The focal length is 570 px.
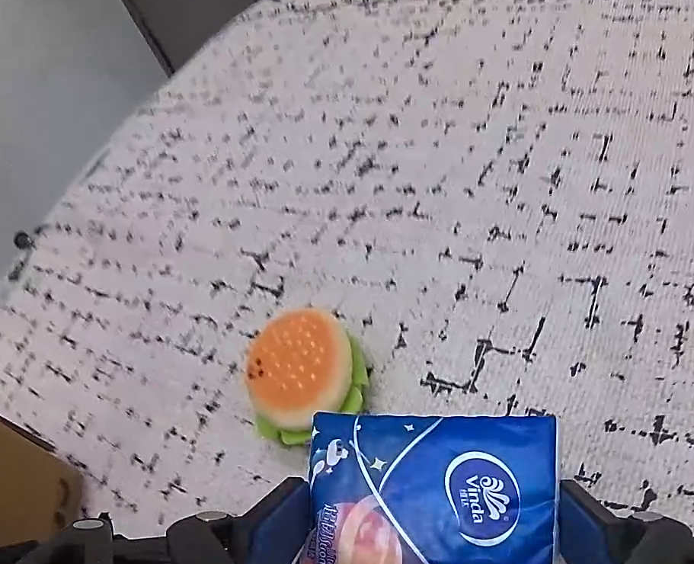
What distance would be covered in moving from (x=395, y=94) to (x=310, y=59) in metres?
0.117

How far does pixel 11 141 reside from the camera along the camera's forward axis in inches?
47.31

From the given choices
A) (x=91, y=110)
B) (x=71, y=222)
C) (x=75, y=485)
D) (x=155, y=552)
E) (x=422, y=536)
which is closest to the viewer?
(x=155, y=552)

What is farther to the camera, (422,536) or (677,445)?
(677,445)

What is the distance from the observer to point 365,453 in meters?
0.133

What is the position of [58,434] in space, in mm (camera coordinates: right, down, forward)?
(-183, 87, 314)

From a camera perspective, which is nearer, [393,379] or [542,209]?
[393,379]

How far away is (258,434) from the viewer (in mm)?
248

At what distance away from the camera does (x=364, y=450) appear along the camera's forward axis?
0.134 metres

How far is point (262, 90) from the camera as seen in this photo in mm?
445

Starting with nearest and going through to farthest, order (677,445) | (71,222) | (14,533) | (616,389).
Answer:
(677,445)
(616,389)
(14,533)
(71,222)

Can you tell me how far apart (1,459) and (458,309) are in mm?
230

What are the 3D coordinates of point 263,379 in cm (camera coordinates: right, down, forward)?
(-3.4, 3.9, 22.8)

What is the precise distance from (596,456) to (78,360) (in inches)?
12.20

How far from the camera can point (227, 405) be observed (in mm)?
264

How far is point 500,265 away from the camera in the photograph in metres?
0.252

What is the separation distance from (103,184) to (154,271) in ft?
0.500

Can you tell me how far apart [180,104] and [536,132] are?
330mm

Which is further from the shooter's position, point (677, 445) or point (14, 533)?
point (14, 533)

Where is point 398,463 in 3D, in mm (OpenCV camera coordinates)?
(12, 42, 128)

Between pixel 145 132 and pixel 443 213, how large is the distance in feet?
1.057

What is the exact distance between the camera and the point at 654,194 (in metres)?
0.242

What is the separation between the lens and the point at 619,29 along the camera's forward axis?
329mm
